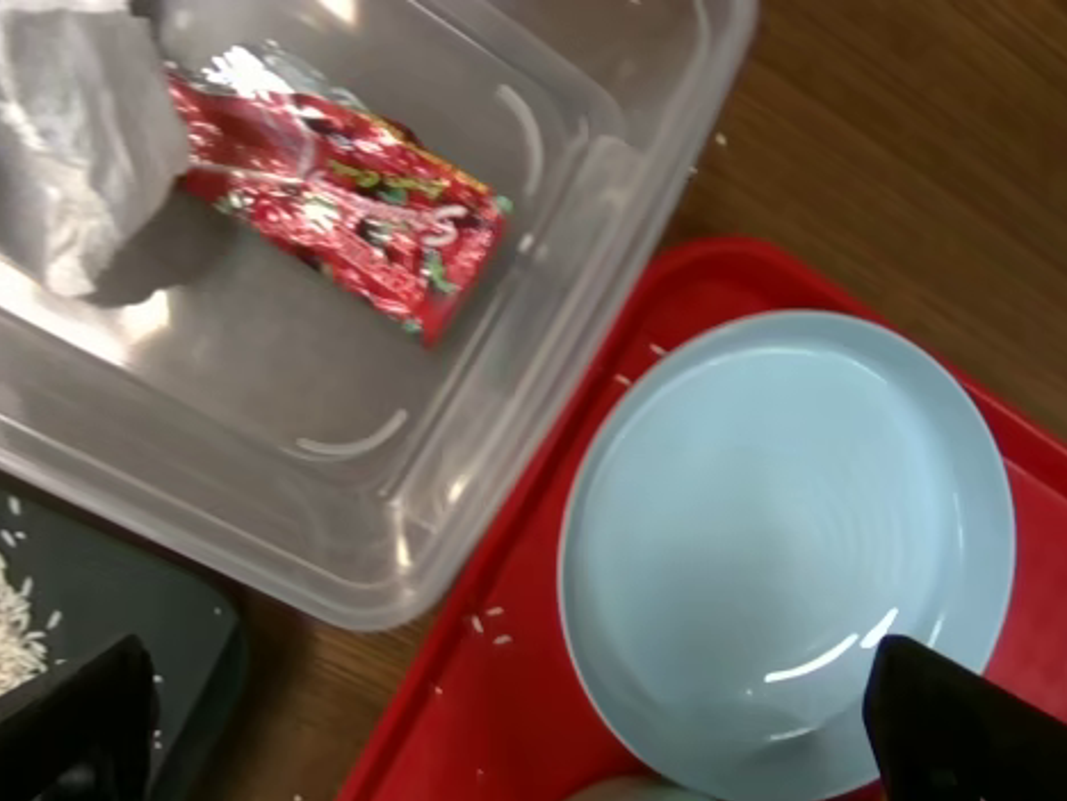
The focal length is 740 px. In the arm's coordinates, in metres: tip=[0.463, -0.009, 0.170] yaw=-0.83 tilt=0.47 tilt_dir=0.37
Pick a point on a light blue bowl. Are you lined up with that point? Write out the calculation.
Light blue bowl: at (792, 528)
Where the gripper would land: (452, 553)
Offset right in the image ≈ 0.145 m
Offset up in the image ≈ -0.015 m, after correcting for the viewing angle (in raw pixels, the point is above the landing spot)
Image right, in the arm's axes = (cos(yaw), sin(yaw)) = (cos(-0.83), sin(-0.83)) = (0.675, -0.738)
Image up, in the arm's axes = (-sin(yaw), cos(yaw)) = (0.738, 0.675)
Move = offset right · image right + offset up · image up = 0.145 · (0.675, -0.738) + (-0.015) · (0.738, 0.675) = (0.087, -0.117) m
Target = tip + move = (0.463, -0.009) + (0.087, -0.117) = (0.550, -0.126) m
Distance to move = √(0.087² + (-0.117)²) = 0.146 m
Lined up (within 0.02 m)? 0.146 ≥ 0.02, so no
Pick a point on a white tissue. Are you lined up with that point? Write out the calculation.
White tissue: at (92, 151)
Where the gripper would land: (452, 553)
Offset right in the image ≈ -0.099 m
Offset up in the image ≈ 0.107 m
Image right, in the arm's axes = (cos(yaw), sin(yaw)) = (cos(-0.83), sin(-0.83)) = (0.675, -0.738)
Image up, in the arm's axes = (-sin(yaw), cos(yaw)) = (0.738, 0.675)
Move = offset right · image right + offset up · image up = -0.099 · (0.675, -0.738) + 0.107 · (0.738, 0.675) = (0.012, 0.145) m
Target = tip + move = (0.463, -0.009) + (0.012, 0.145) = (0.475, 0.136) m
Distance to move = √(0.012² + 0.145²) = 0.145 m
Lined up (within 0.02 m)? 0.145 ≥ 0.02, so no
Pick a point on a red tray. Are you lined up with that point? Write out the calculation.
Red tray: at (493, 742)
Where the gripper would land: (452, 553)
Offset right in the image ≈ 0.025 m
Offset up in the image ≈ -0.094 m
Image right, in the arm's axes = (cos(yaw), sin(yaw)) = (cos(-0.83), sin(-0.83)) = (0.675, -0.738)
Image up, in the arm's axes = (-sin(yaw), cos(yaw)) = (0.738, 0.675)
Move = offset right · image right + offset up · image up = 0.025 · (0.675, -0.738) + (-0.094) · (0.738, 0.675) = (-0.052, -0.082) m
Target = tip + move = (0.463, -0.009) + (-0.052, -0.082) = (0.411, -0.091) m
Distance to move = √((-0.052)² + (-0.082)²) = 0.097 m
Lined up (within 0.02 m)? 0.097 ≥ 0.02, so no
